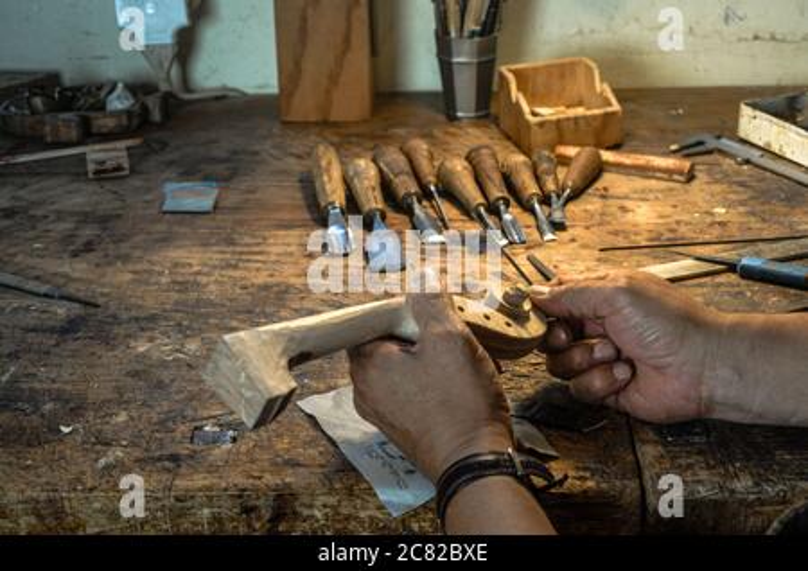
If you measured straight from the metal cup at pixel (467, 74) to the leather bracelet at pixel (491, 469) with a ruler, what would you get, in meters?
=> About 0.77 m.
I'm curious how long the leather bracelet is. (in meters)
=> About 0.09 m.
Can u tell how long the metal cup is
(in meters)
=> About 0.10 m.
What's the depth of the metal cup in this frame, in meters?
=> About 1.65 m.
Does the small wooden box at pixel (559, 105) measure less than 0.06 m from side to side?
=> No.
